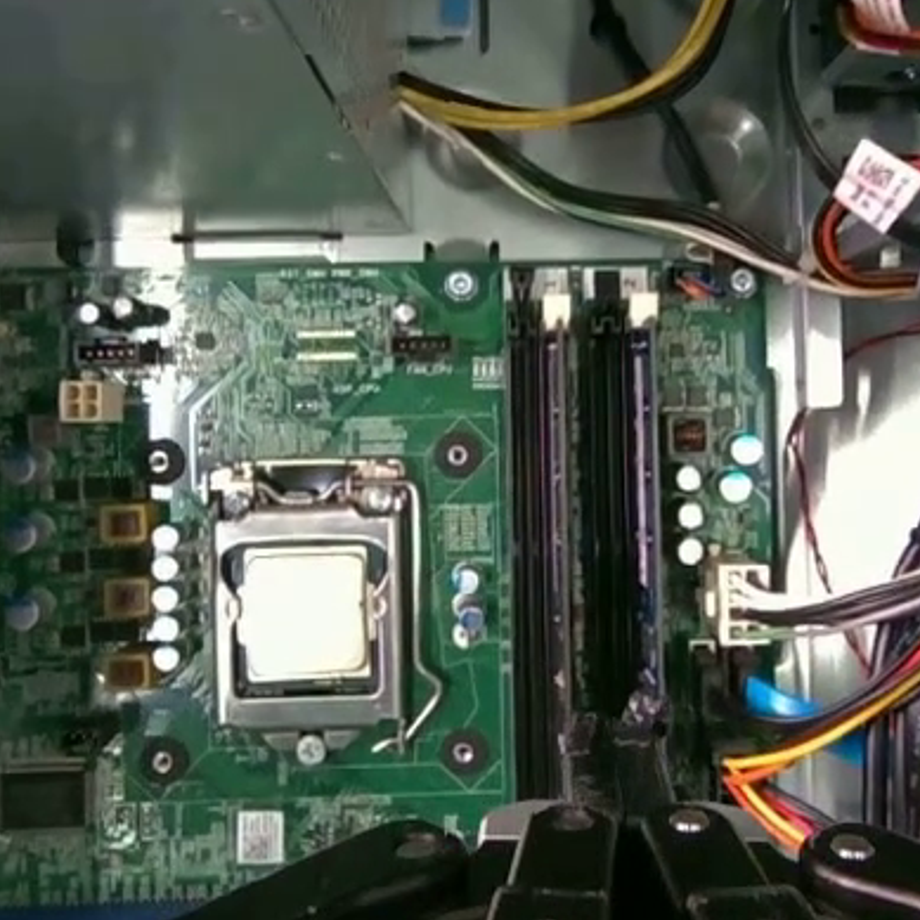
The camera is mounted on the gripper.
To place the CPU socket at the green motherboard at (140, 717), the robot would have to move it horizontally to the left in the image.
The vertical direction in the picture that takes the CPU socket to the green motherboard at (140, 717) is down.
